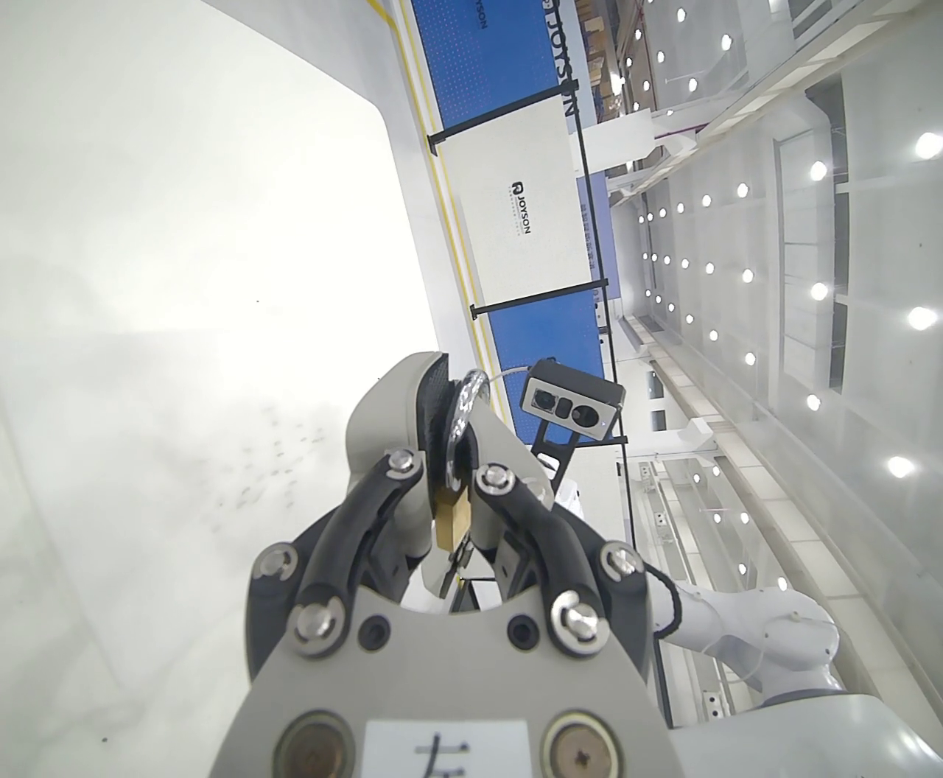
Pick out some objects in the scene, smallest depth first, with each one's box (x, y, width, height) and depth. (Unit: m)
- blue barrier panel: [413, 0, 145, 128], 2.263 m
- white barrier panel: [438, 97, 154, 207], 2.511 m
- blue barrier panel: [488, 290, 115, 155], 2.858 m

